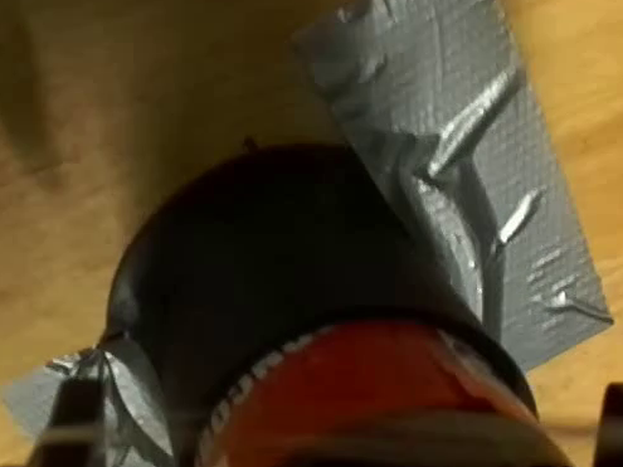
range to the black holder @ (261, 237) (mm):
216
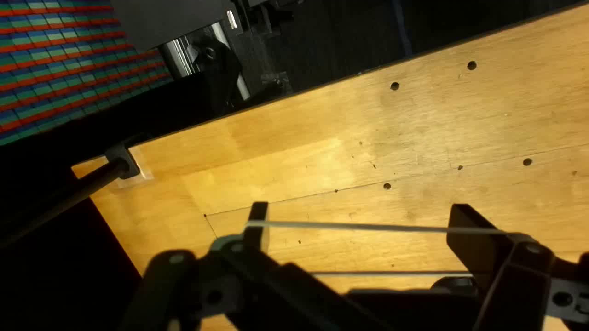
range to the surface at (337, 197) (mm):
476
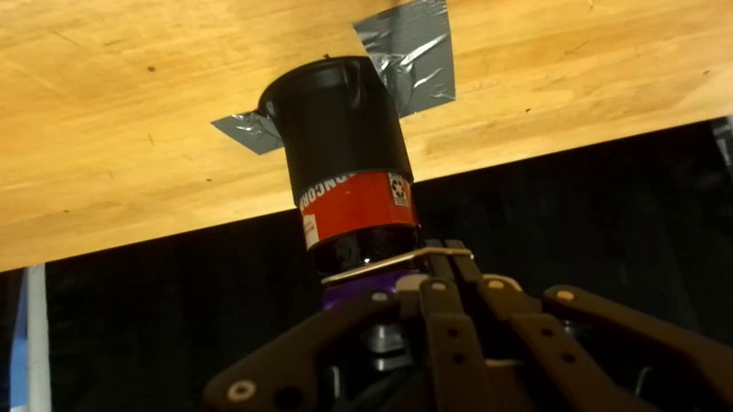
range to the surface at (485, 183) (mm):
942
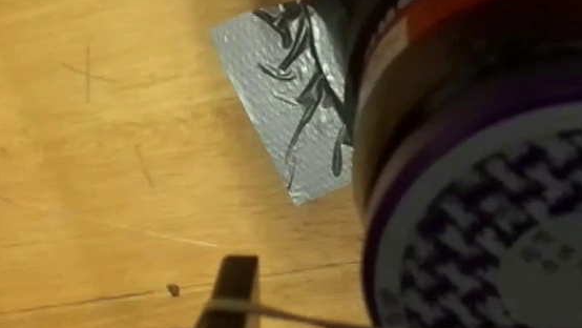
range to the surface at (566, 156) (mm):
114
